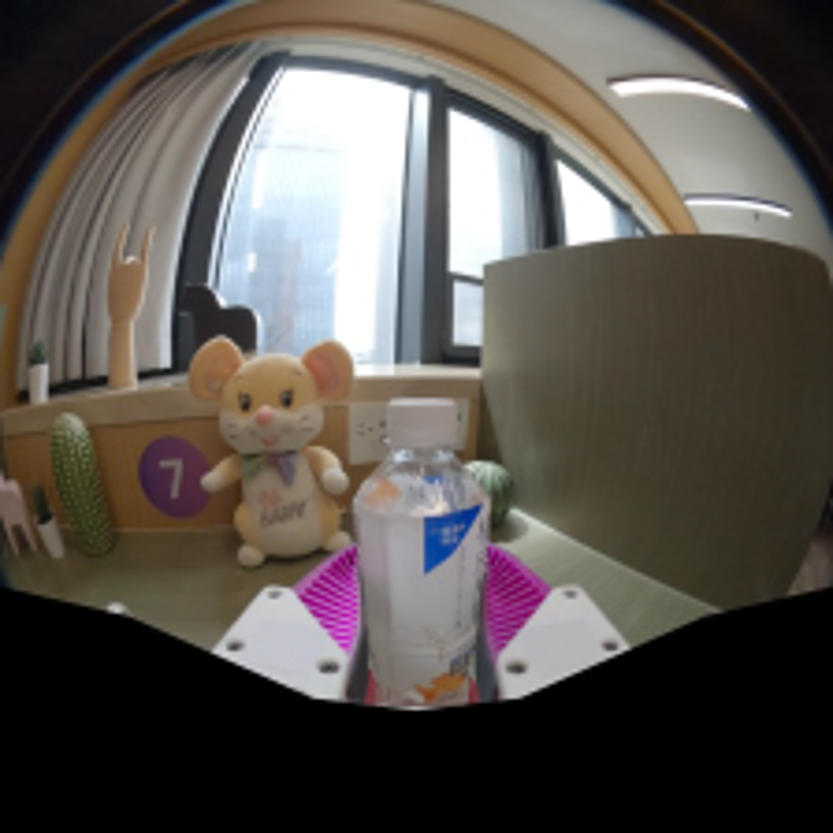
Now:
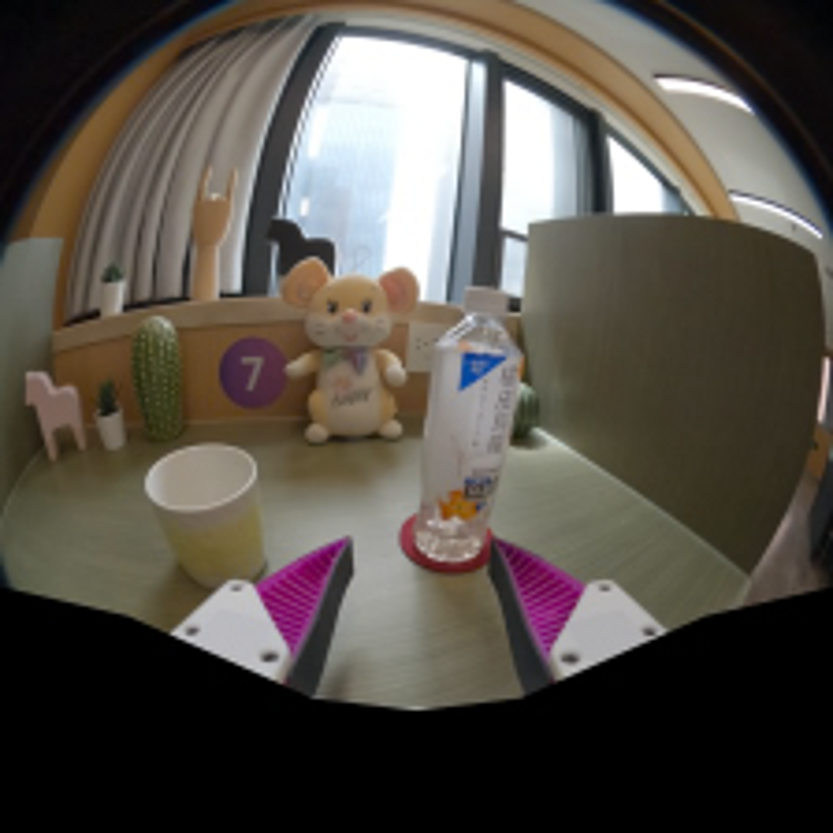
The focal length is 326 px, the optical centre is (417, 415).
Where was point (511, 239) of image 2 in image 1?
[461, 283]
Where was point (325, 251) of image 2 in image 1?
[243, 321]
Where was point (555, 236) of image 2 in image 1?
[516, 277]
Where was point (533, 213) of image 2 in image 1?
[484, 253]
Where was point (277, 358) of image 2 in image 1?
[197, 461]
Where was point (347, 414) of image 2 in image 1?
[280, 533]
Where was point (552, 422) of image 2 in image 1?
[531, 500]
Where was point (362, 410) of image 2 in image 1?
[297, 528]
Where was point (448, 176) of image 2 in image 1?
[390, 220]
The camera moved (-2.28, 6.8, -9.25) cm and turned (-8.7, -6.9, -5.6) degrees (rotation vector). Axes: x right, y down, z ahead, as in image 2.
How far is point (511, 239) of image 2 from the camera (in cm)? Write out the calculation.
Same point in image 1: (461, 283)
Lens distortion: too large to triangulate
Estimated depth ≈ 110.7 cm
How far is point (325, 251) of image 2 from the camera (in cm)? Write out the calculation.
Same point in image 1: (243, 321)
Lens distortion: too large to triangulate
Estimated depth ≈ 49.6 cm
